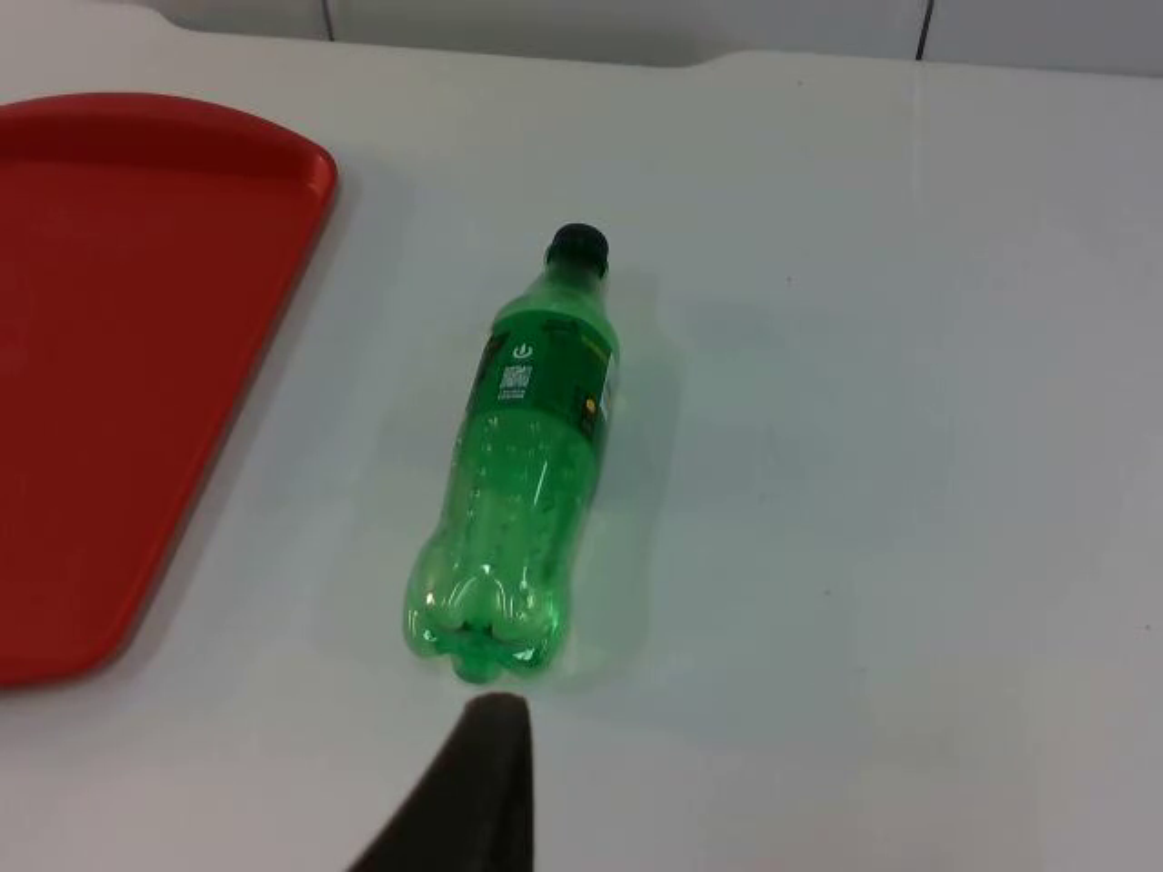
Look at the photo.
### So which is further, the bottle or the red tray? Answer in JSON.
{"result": "red tray"}

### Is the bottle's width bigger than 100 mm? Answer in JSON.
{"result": false}

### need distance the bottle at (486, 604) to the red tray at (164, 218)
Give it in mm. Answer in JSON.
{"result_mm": 354}

